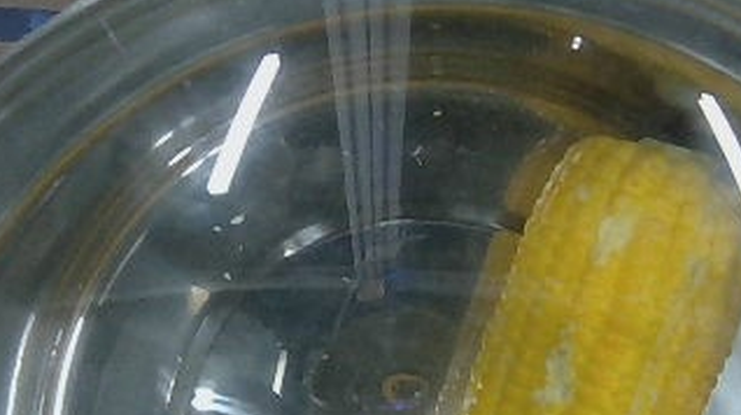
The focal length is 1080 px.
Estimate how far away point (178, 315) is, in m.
0.261
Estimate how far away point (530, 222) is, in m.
0.246
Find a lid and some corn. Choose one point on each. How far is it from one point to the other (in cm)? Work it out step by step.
Lid: pixel (164, 283), depth ≈ 25.4 cm
Corn: pixel (630, 278), depth ≈ 22.3 cm
Gap in the image plane ≈ 10.2 cm
Depth gap = 25.4 − 22.3 = 3.1 cm
Straight-line distance = √(gap in the image plane² + depth gap²) = √(10.2² + 3.1²) = 10.7 cm
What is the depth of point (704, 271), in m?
0.222
